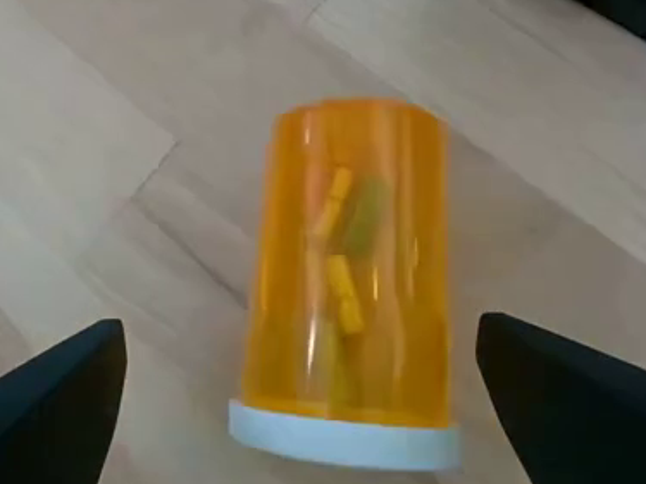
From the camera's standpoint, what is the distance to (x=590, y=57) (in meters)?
0.116

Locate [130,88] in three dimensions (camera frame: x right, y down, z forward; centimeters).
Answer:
(-4.6, -3.6, 12.7)

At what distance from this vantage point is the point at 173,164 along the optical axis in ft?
0.406

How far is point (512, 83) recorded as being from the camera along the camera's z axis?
0.117 m

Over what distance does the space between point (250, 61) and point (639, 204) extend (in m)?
0.083

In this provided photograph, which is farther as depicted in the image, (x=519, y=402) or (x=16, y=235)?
(x=16, y=235)

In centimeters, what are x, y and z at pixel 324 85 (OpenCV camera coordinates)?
(0.0, -3.4, 12.2)

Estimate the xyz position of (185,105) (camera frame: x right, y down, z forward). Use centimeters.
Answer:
(-3.2, -3.1, 12.5)

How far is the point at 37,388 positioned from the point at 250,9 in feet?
0.307

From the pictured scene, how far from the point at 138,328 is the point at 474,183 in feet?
0.255

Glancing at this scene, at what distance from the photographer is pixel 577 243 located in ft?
0.372

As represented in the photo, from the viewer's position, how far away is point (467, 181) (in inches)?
4.58

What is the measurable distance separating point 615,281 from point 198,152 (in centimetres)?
8.7

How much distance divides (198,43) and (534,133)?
0.245 feet

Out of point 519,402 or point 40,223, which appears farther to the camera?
point 40,223

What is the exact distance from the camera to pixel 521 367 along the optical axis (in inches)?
3.85

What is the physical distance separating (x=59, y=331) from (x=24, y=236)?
0.025 metres

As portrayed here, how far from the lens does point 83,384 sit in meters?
0.081

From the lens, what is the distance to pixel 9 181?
128 mm

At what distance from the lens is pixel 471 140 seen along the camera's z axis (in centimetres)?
11.7
